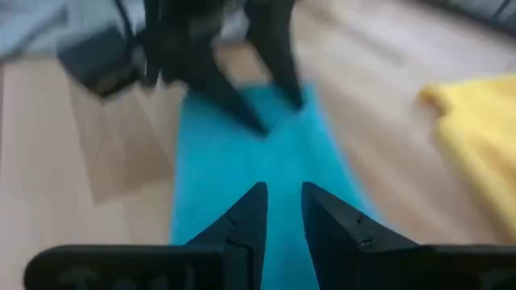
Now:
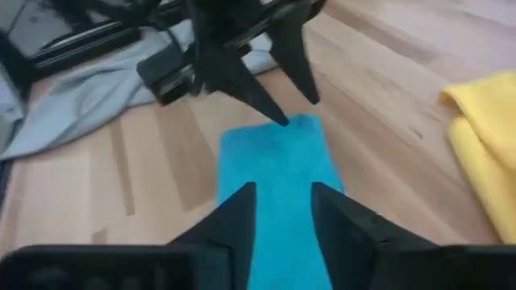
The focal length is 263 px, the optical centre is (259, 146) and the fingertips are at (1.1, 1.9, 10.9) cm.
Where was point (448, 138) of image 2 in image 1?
[438, 134]
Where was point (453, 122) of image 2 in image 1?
[442, 120]
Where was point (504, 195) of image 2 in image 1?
[505, 190]
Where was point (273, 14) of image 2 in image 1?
out of view
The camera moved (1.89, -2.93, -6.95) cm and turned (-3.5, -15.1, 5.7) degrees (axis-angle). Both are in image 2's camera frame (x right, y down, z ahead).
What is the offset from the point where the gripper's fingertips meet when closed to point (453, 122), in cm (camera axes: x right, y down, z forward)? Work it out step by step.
Same point in image 1: (442, 120)
Lens distortion: small
Corrected for the turn = (442, 120) rotated by (3.5, 15.1, -5.7) degrees = (569, 67)
Shift in x = 569 − 453 = 116 px
Pixels from centre = 569 − 259 = 310 px
Depth = (focal length × move right − pixels from centre × move ahead) ÷ shift = (263 × 1.89 − 310 × (-6.95)) ÷ 116 = (497.07 − (-2154.5)) ÷ 116 = 2651.57 ÷ 116 = 22.9 cm
Right of the camera ≈ 17.1 cm
Down from the camera ≈ -2.1 cm
From the fingertips = (right, down, depth) − fingertips = (17.1, -2.1, 22.9) − (1.1, 1.9, 10.9) = (16.0, -4.0, 12.0) cm
Between the fingers? no
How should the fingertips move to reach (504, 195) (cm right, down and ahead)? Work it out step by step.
Same point in image 1: (505, 190)
Lens distortion: small
Corrected for the turn = (505, 190) rotated by (3.5, 15.1, -5.7) degrees = (684, 149)
Shift in x = 684 − 504 = 180 px
Pixels from centre = 684 − 259 = 425 px
Depth = (focal length × move right − pixels from centre × move ahead) ÷ shift = (263 × 1.89 − 425 × (-6.95)) ÷ 180 = (497.07 − (-2953.75)) ÷ 180 = 3450.82 ÷ 180 = 19.2 cm
Right of the camera ≈ 18.1 cm
Down from the camera ≈ 3.6 cm
From the fingertips = (right, down, depth) − fingertips = (18.1, 3.6, 19.2) − (1.1, 1.9, 10.9) = (17.0, 1.7, 8.3) cm
Between the fingers? no
